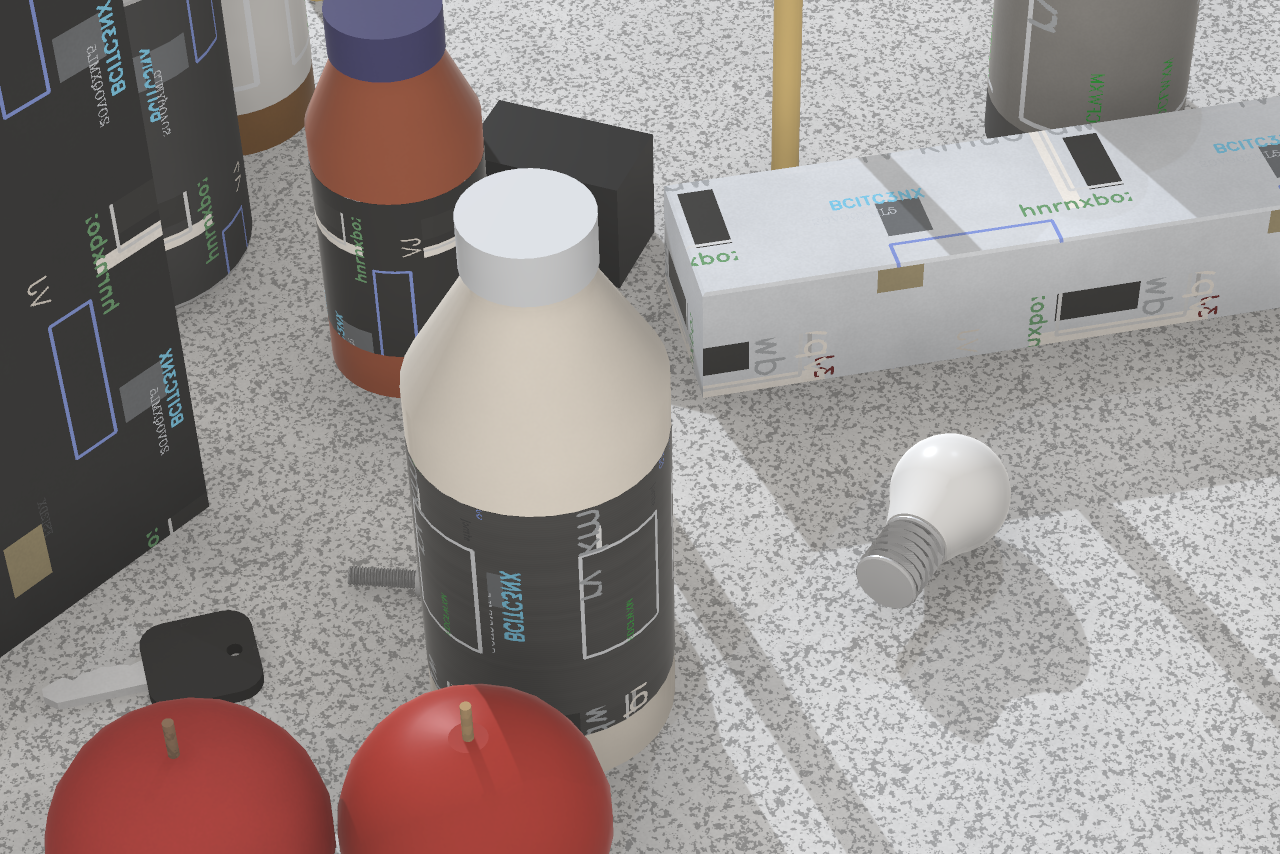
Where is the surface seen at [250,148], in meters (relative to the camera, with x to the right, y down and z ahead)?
(-0.116, -0.083, 0.847)

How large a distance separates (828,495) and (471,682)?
0.421 feet

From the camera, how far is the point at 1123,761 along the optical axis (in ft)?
2.200

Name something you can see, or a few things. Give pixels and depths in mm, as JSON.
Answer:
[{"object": "bulb", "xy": [934, 515], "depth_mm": 698}, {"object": "key", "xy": [176, 665], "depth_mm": 694}]

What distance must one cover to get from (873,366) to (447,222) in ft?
0.408

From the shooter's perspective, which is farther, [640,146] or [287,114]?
[287,114]

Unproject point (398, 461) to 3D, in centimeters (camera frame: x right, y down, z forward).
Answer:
(-6.4, 0.9, 75.0)

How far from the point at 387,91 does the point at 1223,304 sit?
24.0cm

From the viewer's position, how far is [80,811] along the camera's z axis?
23.63 inches

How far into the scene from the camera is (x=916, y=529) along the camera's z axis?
69.7cm

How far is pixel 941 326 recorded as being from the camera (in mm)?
765

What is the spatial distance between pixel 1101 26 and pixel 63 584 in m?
0.321

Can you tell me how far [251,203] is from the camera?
831 millimetres

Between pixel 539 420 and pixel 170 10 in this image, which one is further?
pixel 170 10

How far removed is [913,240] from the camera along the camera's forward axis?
2.475 ft

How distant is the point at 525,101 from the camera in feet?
2.838

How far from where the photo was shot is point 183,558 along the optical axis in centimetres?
72.5

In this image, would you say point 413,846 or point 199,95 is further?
point 199,95
